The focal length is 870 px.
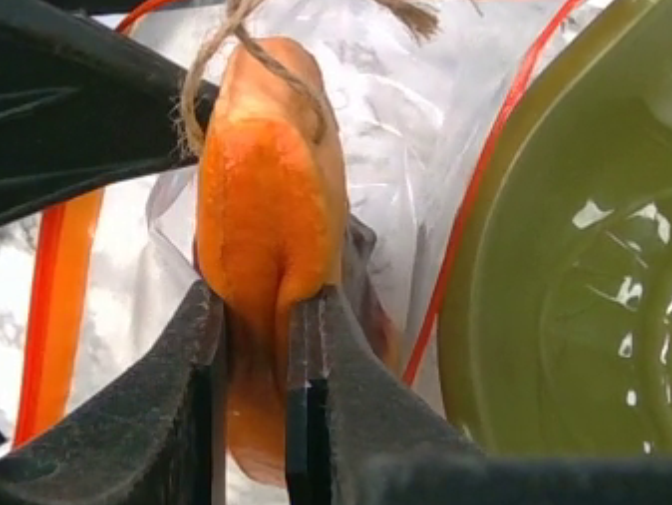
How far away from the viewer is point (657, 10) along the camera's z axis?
0.173m

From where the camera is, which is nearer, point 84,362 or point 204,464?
point 204,464

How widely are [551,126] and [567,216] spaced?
0.116 feet

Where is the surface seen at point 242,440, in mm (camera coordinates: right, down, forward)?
(-15, 31, 144)

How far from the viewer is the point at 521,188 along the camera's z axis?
18.5 cm

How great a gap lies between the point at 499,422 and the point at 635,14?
8.7 cm

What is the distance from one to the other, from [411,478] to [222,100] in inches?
3.88

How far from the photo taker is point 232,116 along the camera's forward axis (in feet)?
0.407

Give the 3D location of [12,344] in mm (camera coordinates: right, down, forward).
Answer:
(-180, 51, 480)

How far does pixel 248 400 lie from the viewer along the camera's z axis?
0.140 m

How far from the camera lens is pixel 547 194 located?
195 mm

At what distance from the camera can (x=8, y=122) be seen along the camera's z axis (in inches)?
6.29

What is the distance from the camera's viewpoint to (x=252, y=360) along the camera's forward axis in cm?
13.7

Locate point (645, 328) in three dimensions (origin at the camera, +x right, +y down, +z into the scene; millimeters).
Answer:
(103, 25, 295)

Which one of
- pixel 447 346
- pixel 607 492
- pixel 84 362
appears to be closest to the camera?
pixel 607 492

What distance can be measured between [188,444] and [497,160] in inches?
4.37

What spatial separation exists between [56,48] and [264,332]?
2.46 inches

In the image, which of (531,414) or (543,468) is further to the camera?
(531,414)

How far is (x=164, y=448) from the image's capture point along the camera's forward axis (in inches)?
3.09

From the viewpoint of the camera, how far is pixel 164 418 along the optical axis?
8.7cm

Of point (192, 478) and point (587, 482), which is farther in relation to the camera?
point (192, 478)

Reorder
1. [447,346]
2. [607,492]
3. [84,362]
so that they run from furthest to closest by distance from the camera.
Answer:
[84,362], [447,346], [607,492]
